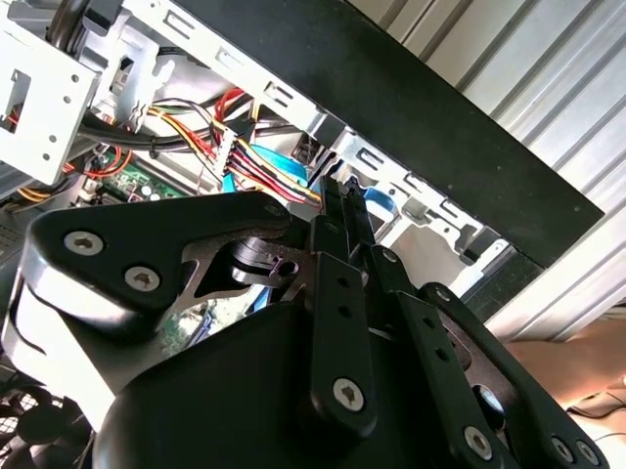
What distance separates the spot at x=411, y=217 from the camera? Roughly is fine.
20 cm
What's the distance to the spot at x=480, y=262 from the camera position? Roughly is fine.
19 cm
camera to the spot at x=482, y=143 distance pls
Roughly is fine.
16 cm
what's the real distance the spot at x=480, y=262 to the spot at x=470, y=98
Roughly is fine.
19 cm
